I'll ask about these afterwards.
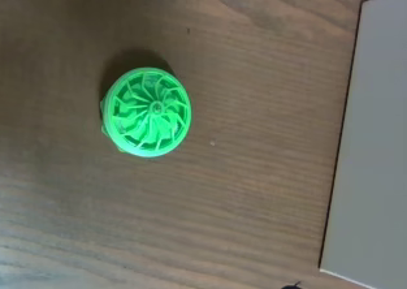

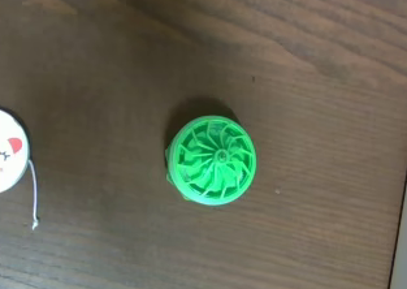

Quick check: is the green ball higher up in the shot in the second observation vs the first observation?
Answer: no
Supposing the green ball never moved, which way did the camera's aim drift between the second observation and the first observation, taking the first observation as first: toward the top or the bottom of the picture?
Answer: the top
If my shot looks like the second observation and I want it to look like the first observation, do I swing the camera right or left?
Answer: right
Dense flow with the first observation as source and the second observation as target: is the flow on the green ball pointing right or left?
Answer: right
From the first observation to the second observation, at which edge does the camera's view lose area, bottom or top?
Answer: bottom
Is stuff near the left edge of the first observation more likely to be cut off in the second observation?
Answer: no
